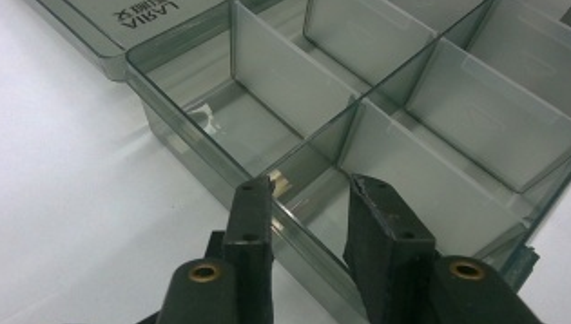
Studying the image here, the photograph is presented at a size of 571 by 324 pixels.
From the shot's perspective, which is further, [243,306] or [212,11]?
[212,11]

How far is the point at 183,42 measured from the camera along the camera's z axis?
0.486 feet

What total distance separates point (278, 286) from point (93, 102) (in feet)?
0.38

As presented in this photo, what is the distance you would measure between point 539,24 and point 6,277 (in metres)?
0.23

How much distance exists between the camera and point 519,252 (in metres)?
0.09

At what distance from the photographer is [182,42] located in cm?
14.8

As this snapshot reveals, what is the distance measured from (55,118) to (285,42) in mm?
103

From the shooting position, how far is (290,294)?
13.5cm

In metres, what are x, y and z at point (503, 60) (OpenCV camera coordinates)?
(0.101, -0.047, 0.186)

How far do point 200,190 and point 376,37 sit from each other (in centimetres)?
10.0

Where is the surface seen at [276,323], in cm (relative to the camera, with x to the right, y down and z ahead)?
(-0.3, 5.4, 12.9)

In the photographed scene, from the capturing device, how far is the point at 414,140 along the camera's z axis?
126mm

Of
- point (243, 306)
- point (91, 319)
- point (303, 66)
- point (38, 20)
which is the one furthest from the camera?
point (38, 20)

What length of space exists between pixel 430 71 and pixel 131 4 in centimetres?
15.5

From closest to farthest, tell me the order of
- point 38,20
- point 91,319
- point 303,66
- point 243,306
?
point 243,306 < point 91,319 < point 303,66 < point 38,20

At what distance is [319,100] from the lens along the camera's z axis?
149 mm

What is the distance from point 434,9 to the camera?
0.20m

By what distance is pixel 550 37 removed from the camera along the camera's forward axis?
6.59 inches

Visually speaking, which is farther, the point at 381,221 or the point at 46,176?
the point at 46,176

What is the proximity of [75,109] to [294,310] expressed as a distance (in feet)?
0.41

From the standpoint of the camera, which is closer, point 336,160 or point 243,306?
point 243,306

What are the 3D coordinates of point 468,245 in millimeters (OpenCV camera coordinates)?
(58, 26, 123)

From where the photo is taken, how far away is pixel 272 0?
0.563 feet
